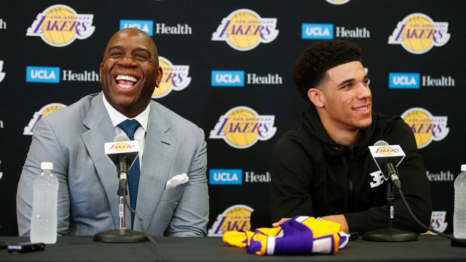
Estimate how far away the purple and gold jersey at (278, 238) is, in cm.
424.1
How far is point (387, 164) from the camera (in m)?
4.497
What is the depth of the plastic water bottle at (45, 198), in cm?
441.8
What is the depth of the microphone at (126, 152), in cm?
439.3
